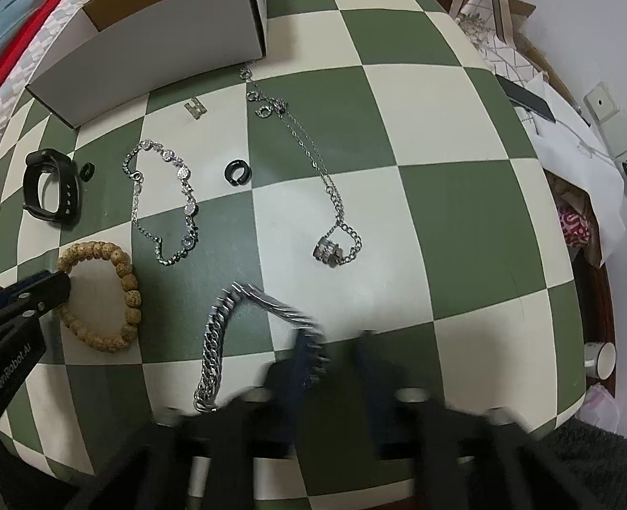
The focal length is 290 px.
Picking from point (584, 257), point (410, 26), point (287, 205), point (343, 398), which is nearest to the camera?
point (343, 398)

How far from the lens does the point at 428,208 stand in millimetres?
139

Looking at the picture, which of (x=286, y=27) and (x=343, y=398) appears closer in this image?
(x=343, y=398)

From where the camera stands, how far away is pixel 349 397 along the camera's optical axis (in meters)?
0.123

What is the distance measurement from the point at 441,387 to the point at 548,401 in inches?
3.06

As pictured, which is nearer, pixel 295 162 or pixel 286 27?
pixel 295 162

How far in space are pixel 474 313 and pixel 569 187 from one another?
0.463m

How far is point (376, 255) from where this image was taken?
13.6 cm

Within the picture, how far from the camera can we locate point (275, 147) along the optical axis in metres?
0.151

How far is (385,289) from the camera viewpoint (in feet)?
0.434

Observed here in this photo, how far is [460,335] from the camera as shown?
0.411 ft

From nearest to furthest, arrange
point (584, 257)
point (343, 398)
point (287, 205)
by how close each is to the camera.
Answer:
point (343, 398)
point (287, 205)
point (584, 257)

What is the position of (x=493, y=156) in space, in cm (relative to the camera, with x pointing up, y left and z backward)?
(6.0, -10.6, -14.4)

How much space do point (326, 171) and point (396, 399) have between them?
0.112m

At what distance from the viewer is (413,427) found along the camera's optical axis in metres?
0.065

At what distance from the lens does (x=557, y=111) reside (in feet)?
1.392

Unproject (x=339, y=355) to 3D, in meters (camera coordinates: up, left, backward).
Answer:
(-0.046, -0.012, -0.127)

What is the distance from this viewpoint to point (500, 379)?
0.119 m

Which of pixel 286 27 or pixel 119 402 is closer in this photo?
pixel 119 402

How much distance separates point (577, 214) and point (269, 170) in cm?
55.5

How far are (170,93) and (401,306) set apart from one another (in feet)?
0.669

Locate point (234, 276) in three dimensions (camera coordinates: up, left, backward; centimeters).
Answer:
(-1.0, 3.8, -13.8)

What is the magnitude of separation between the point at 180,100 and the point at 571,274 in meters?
0.278
